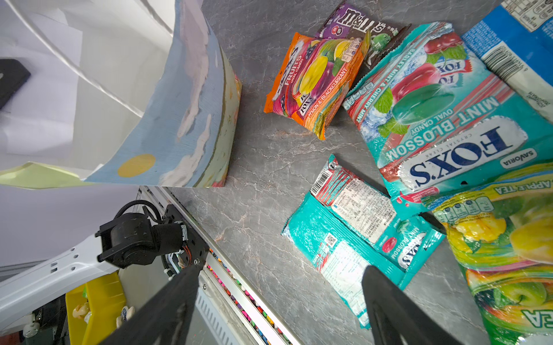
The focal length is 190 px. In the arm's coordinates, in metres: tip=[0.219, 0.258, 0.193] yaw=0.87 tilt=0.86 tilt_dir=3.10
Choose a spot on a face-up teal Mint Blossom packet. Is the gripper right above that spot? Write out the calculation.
Face-up teal Mint Blossom packet: pixel (433, 119)
Going straight down, the gripper lands at: (357, 238)
Gap right in the image ~ 0.078 m
Gap up in the image ~ 0.112 m
Image right, in the arm's axes = (cos(yaw), sin(yaw)) = (cos(0.87), sin(0.87)) = (0.645, 0.764)
Image up, in the arm's axes = (-sin(yaw), cos(yaw)) = (-0.764, 0.645)
Move = gap right * image right + gap up * image up = 0.078 * (0.645, 0.764) + 0.112 * (-0.764, 0.645) = (-0.035, 0.132) m
Target = tip + move = (0.219, 0.258) + (-0.035, 0.132) = (0.184, 0.390) m
Distance to move = sqrt((-0.035)**2 + 0.132**2) = 0.137 m
Lined up (within 0.02 m)? 0.137 >= 0.02, so no
